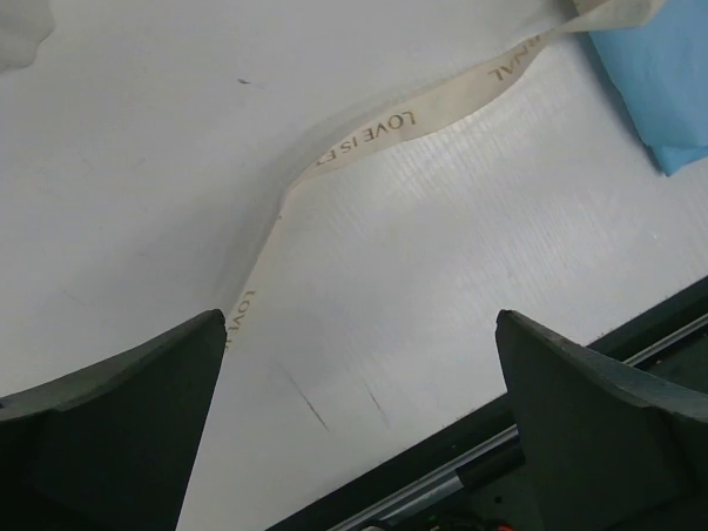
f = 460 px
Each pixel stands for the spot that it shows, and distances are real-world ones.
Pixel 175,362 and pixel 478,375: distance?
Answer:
9.9 in
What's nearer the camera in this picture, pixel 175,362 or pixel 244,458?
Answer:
pixel 175,362
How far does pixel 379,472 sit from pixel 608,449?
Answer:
11.3 in
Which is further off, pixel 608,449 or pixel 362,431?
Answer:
pixel 362,431
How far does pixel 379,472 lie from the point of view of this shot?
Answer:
13.4 in
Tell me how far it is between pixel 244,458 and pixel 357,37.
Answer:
11.6 in
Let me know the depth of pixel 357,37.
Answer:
11.0 in
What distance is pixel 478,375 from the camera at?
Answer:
12.6 in
